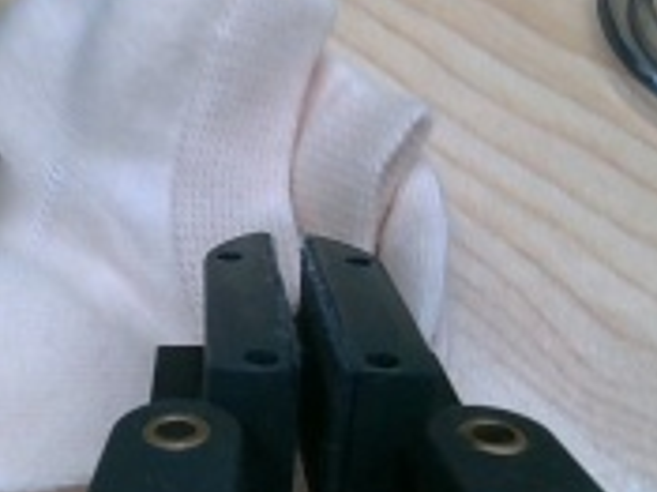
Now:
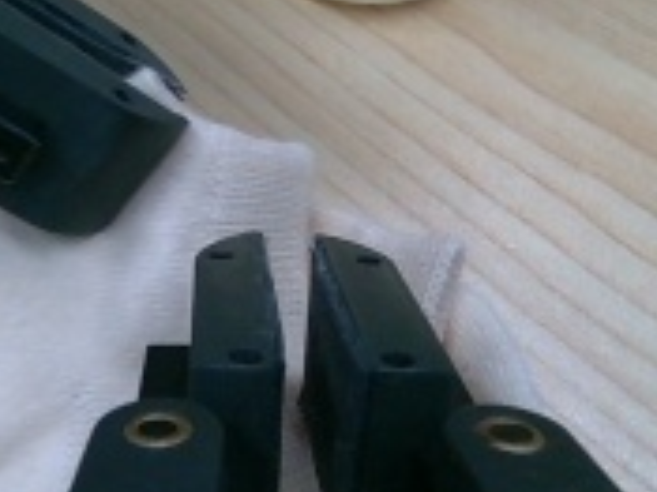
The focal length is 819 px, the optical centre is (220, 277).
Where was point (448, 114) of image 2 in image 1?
out of view
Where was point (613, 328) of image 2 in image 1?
[447, 151]
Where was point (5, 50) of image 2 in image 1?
moved
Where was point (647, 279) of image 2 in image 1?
[480, 109]
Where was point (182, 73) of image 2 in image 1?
out of view
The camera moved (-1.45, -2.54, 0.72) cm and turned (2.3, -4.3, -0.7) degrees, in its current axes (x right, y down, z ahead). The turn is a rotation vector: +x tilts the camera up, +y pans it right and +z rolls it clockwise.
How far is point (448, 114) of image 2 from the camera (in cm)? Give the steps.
Match in image 1: out of view, so can't triangulate
Depth: about 16.5 cm
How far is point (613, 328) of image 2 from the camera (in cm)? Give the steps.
Match in image 1: (447, 151)
Lens distortion: small
Corrected for the turn = (447, 151) rotated by (-2.3, 4.3, 0.7) degrees = (515, 185)
Shift in y = 185 - 328 = -143 px
Pixels from centre = 185 - 277 = -92 px
Depth = (focal length * move down - pixels from centre * move ahead) / shift = (819 * (-2.54) - (-92) * 0.72) / (-143) = (-2080.26 - (-66.24)) / (-143) = -2014.02 / (-143) = 14.1 cm
